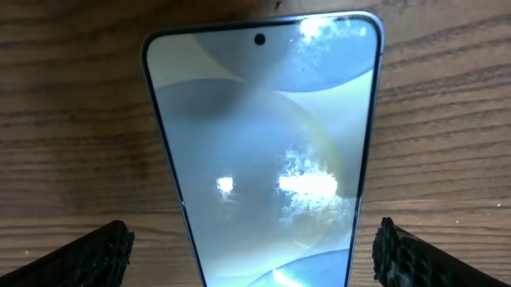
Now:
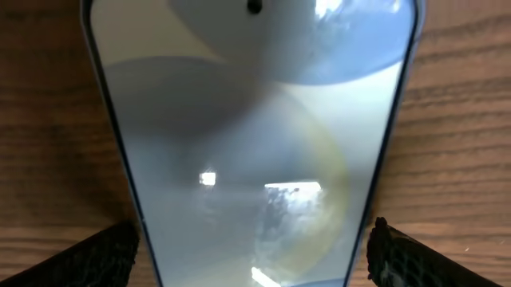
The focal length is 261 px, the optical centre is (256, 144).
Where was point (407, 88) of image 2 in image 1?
[383, 88]
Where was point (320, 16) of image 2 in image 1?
[307, 42]
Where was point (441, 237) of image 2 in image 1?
[432, 211]
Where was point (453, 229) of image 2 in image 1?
[442, 203]
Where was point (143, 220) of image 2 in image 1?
[183, 204]
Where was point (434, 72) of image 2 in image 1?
[404, 74]
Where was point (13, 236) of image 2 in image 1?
[84, 222]
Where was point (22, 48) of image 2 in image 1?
[97, 80]
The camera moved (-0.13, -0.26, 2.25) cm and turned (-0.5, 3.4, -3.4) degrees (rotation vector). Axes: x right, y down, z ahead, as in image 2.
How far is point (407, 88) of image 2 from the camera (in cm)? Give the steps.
In image 1: (383, 88)
Lens distortion: small
Without the rotation = (383, 88) rotated by (0.5, -3.4, 3.4) degrees = (368, 94)
Shift in x = 368 − 407 = -39 px
Pixels from centre = 368 − 256 = 112 px
Depth = (focal length × move right − pixels from centre × move ahead) / shift = (261 × (-0.13) − 112 × 2.25) / (-39) = (-33.93 − 252) / (-39) = -285.93 / (-39) = 7.3 cm
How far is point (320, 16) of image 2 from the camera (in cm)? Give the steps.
In image 1: (307, 42)
Lens distortion: small
Without the rotation = (307, 42) rotated by (0.5, -3.4, 3.4) degrees = (297, 43)
Shift in y = 43 − 16 = 27 px
Pixels from centre = 43 − 144 = -101 px
Depth = (focal length × move down − pixels from centre × move ahead) / shift = (261 × (-0.26) − (-101) × 2.25) / 27 = (-67.86 − (-227.25)) / 27 = 159.39 / 27 = 5.9 cm
